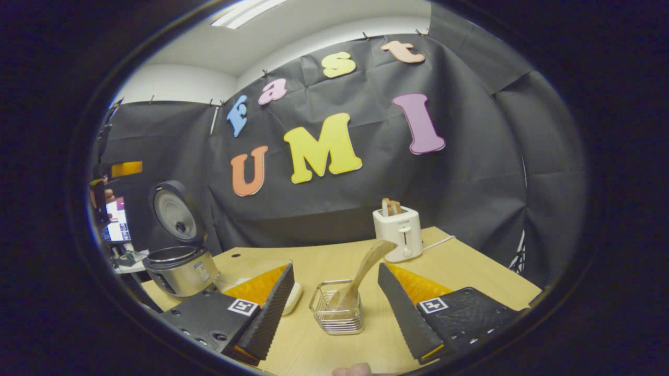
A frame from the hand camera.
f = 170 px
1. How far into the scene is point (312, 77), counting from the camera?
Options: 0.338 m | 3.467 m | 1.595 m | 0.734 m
0.734 m
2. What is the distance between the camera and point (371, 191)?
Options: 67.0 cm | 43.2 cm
67.0 cm
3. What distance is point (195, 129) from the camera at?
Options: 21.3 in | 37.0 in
37.0 in
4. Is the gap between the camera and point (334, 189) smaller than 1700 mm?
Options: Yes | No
Yes
